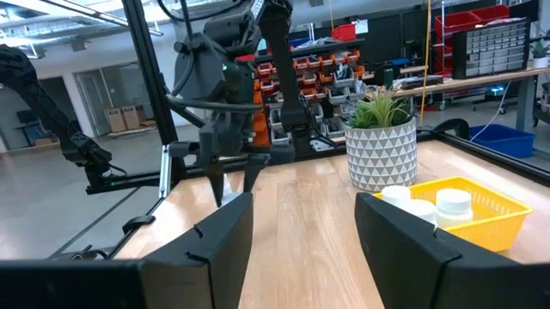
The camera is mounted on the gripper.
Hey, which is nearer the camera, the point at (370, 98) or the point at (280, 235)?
the point at (280, 235)

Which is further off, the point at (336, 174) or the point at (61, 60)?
the point at (61, 60)

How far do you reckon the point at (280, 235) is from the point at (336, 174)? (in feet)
approximately 0.8 feet

